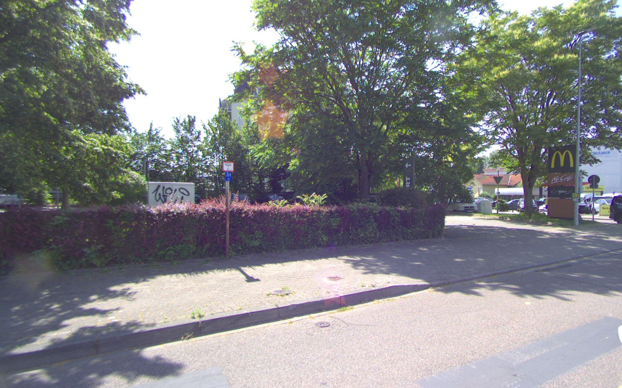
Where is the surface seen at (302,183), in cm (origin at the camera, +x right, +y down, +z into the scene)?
(-39, -46, 1521)

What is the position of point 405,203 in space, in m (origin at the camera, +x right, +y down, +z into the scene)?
(3.39, 0.34, 11.84)

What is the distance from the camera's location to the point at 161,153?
28958 millimetres

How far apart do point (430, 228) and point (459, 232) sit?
2.25m

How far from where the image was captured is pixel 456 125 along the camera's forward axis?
486 inches

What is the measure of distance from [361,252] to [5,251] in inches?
274

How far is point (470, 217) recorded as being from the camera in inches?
860

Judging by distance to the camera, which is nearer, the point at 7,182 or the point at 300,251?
the point at 7,182

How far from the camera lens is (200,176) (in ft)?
95.9

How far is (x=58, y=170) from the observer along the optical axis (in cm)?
788

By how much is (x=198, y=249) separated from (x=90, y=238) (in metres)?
1.93

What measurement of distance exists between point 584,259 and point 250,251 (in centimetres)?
871

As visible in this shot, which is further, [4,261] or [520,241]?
[520,241]

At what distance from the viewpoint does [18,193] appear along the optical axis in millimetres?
6109

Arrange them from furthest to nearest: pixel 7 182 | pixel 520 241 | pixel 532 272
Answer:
pixel 520 241, pixel 532 272, pixel 7 182

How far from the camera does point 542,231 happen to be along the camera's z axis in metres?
14.4

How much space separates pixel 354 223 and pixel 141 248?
214 inches

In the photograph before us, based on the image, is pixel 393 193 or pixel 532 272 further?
pixel 393 193

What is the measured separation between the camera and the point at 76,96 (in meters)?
6.96

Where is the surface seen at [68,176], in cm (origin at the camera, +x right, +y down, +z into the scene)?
(-565, -39, 777)

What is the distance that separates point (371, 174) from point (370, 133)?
106 inches

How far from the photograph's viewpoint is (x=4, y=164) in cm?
559

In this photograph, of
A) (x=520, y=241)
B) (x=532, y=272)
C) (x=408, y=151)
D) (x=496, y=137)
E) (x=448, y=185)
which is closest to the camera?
(x=532, y=272)
